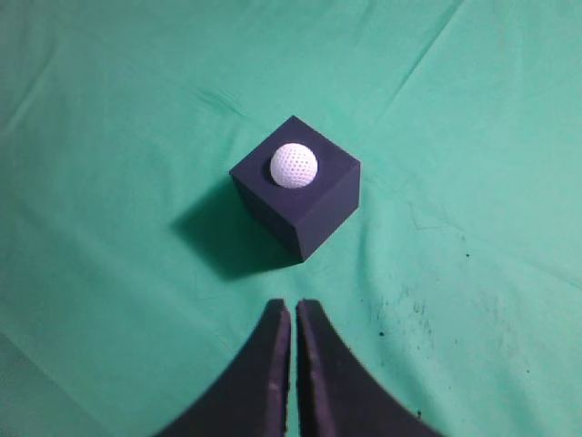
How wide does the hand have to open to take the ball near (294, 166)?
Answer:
Approximately 0.040 m.
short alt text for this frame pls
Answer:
White ball on a dark block
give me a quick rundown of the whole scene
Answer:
A dark block sits on a wrinkled green cloth with a small white ball resting on top of it. Dark gripper parts come into view at the bottom edge, and the rest of the cloth is mostly clear apart from some small dark specks.
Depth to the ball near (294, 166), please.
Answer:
Depth: 0.367 m.
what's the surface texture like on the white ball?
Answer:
It's covered in small dimples, like a golf ball.
